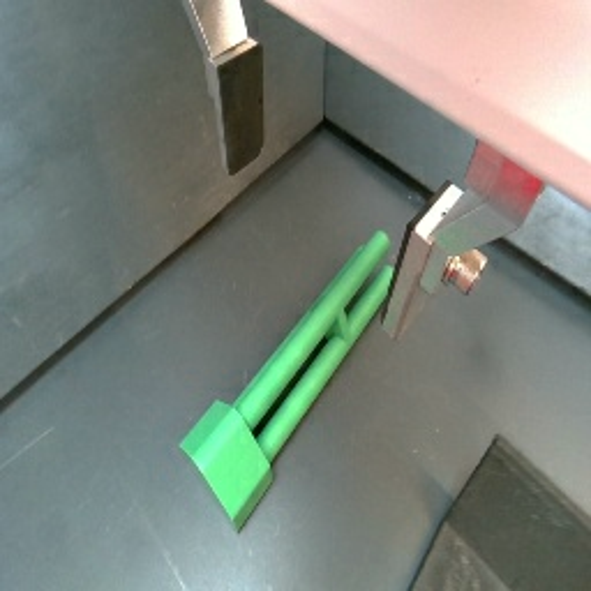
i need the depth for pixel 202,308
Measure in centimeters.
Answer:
It's 24.0 cm away.
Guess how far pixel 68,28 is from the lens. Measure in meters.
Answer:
The depth is 0.216 m.
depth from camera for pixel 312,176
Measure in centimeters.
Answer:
It's 29.7 cm away.
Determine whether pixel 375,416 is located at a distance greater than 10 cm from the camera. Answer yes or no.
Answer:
yes
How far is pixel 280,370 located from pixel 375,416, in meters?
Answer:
About 0.061 m apart.
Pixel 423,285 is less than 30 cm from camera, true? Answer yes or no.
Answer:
yes
